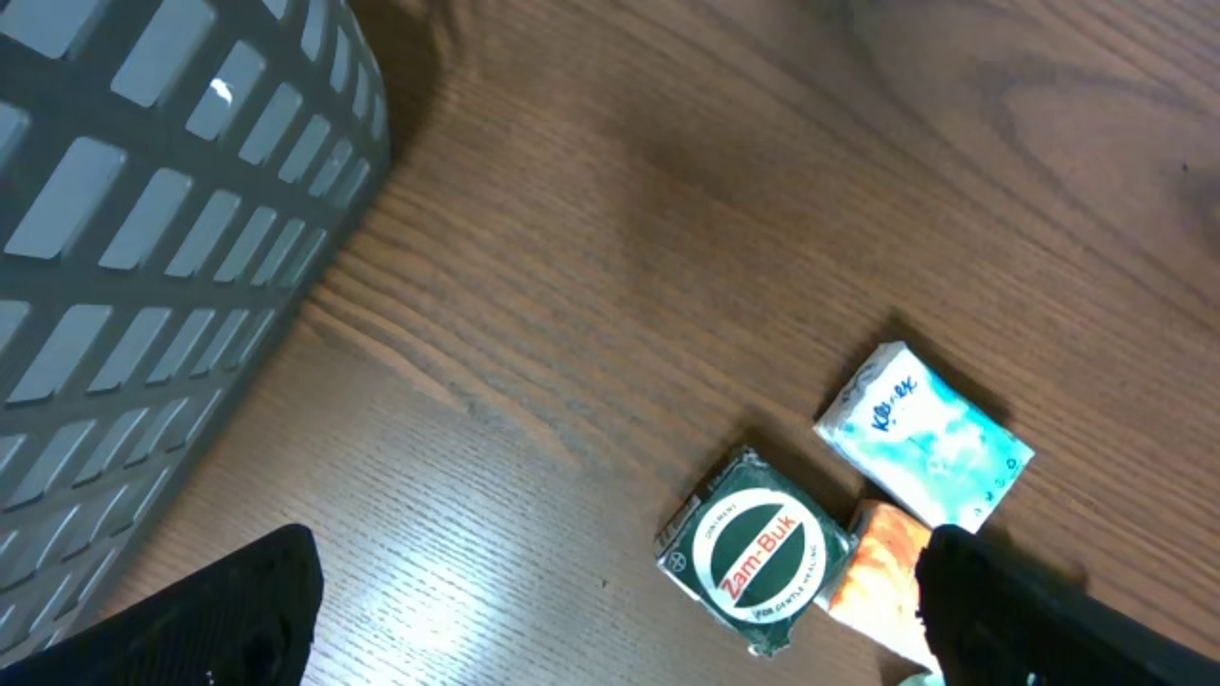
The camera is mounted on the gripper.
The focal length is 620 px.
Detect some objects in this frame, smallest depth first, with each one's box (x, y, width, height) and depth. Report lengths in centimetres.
gray plastic basket: [0, 0, 389, 667]; 15.7 cm
orange and white packet: [827, 501, 113, 172]; 25.8 cm
light blue small packet: [814, 341, 219, 191]; 26.1 cm
green Zam-Buk box: [656, 448, 196, 208]; 26.3 cm

